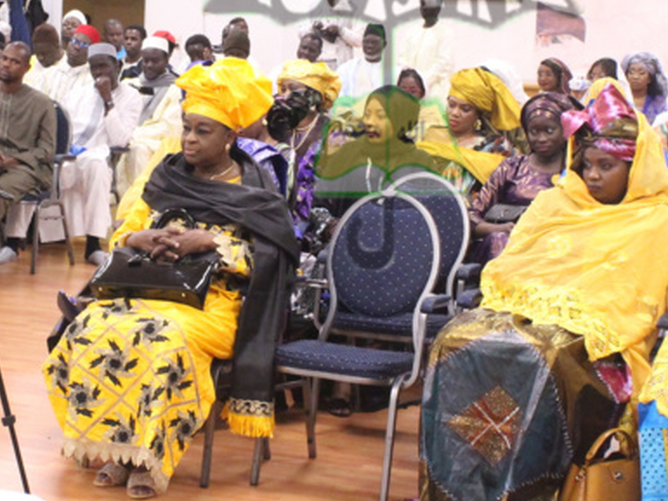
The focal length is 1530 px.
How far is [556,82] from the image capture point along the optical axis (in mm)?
8939

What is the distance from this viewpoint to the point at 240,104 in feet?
17.3

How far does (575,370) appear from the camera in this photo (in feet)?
15.3

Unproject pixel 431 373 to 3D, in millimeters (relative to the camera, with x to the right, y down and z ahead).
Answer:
(286, 367, 4709)

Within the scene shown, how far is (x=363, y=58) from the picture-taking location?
34.0 ft

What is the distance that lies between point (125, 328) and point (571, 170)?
60.5 inches

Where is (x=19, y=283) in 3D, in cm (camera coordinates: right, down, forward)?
(-177, 19, 855)

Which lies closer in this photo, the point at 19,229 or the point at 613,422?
the point at 613,422

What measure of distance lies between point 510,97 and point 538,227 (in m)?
1.75

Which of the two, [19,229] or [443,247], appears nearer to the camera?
[443,247]

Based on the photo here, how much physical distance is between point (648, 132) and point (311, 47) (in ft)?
12.1

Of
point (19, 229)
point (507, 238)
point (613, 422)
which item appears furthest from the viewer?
point (19, 229)

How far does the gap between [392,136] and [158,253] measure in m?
1.96

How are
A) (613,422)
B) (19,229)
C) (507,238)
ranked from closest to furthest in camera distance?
1. (613,422)
2. (507,238)
3. (19,229)

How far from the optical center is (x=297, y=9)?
4407 millimetres

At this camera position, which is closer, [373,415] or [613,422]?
[613,422]

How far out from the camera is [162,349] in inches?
190

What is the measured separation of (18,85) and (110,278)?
3.78 m

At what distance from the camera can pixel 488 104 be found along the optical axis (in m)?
6.69

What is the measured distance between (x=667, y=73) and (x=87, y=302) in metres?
10.8

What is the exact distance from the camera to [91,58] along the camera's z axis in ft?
32.6

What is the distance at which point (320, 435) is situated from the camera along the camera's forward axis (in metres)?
5.86

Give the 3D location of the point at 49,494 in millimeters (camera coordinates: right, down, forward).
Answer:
(-907, 781, 4878)
